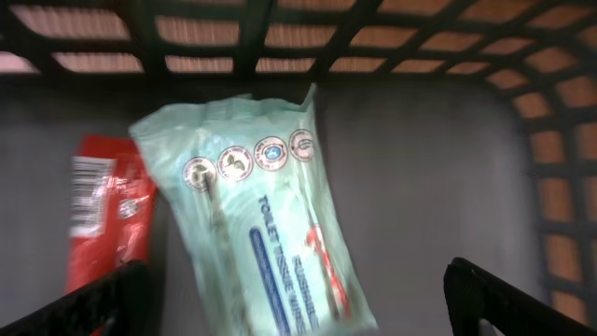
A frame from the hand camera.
Question: Which one's further back, point (x=452, y=203) or point (x=180, y=283)?
Answer: point (x=452, y=203)

Question: What distance separates point (x=116, y=260) from the camera (m)?
Answer: about 0.136 m

Question: What's the depth of point (x=366, y=281) in this frame (m)?
Answer: about 0.175 m

Question: what is distance of point (x=427, y=108) to the camera
Answer in m.
Answer: about 0.195 m

Question: Say the depth of point (x=395, y=102). Answer in m.
Answer: about 0.187 m

